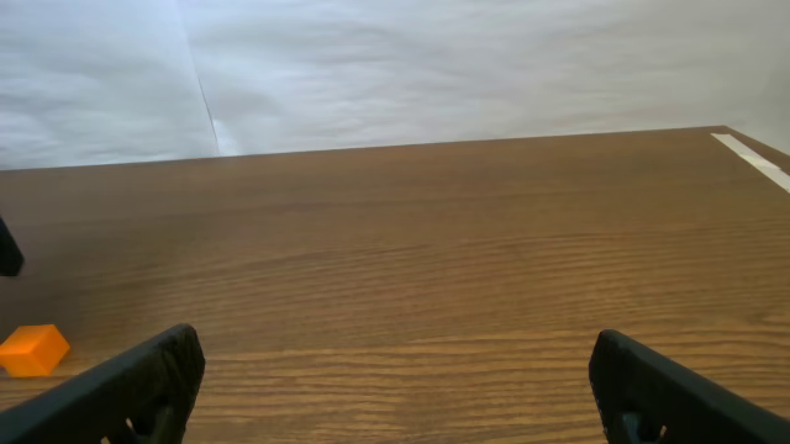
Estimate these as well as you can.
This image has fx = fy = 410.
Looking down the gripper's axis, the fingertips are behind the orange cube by 13.5 cm.
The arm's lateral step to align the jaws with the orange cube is 26.2 cm left.
